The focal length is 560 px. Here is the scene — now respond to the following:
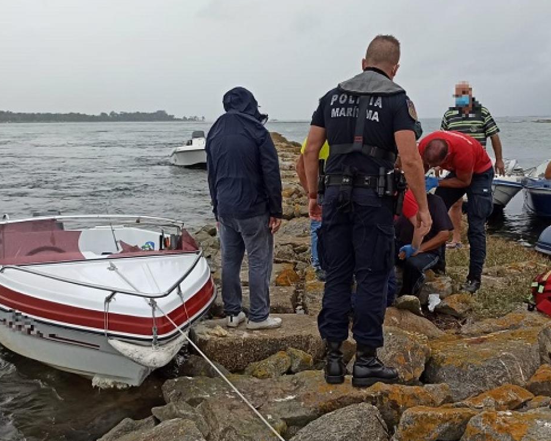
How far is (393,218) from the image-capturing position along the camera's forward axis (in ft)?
11.8

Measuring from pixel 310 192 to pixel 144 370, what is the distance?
2013 mm

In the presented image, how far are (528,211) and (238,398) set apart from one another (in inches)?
520

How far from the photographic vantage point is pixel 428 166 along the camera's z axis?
224 inches

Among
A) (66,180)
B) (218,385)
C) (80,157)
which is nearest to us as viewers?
(218,385)

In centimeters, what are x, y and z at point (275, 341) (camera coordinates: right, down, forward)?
(0, 102, 469)

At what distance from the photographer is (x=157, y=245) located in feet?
21.8

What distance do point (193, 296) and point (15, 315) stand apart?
158 centimetres

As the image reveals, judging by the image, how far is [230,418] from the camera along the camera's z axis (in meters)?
3.55

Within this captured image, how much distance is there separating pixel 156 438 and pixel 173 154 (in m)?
28.4

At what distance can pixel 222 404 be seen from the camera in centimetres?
379

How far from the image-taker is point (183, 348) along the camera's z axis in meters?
5.23

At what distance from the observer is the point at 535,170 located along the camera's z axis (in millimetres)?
15416

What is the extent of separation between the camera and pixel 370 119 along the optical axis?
3.40 m

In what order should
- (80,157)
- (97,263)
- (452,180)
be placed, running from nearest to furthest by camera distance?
1. (97,263)
2. (452,180)
3. (80,157)

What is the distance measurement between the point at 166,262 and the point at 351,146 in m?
2.71

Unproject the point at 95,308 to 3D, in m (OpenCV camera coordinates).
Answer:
(-1.43, 0.69, 4.41)

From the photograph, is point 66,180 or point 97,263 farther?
point 66,180

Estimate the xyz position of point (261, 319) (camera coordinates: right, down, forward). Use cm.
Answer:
(-12, 87, 489)

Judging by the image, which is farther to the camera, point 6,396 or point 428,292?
point 428,292

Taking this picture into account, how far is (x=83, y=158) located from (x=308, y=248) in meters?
33.2

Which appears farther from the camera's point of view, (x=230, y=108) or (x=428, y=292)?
(x=428, y=292)

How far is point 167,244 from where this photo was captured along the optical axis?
5.95 metres
